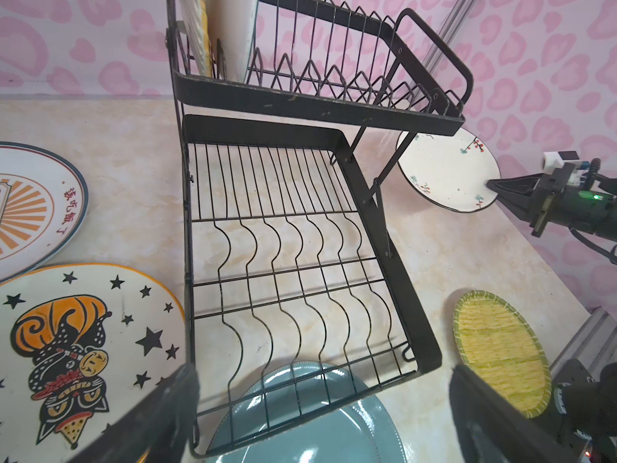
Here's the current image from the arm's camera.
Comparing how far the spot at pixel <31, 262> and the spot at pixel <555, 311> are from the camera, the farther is the spot at pixel <555, 311>.
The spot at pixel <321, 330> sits 356 mm from the camera.
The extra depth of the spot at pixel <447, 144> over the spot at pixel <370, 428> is 186 mm.
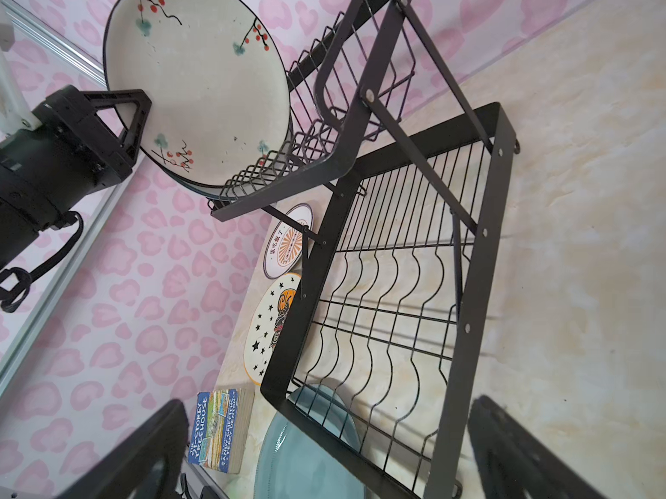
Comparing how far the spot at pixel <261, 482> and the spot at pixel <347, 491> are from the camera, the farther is the spot at pixel <261, 482>.
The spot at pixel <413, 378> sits 345 mm from the camera.
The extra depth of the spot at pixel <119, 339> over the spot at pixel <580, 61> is 314 mm.
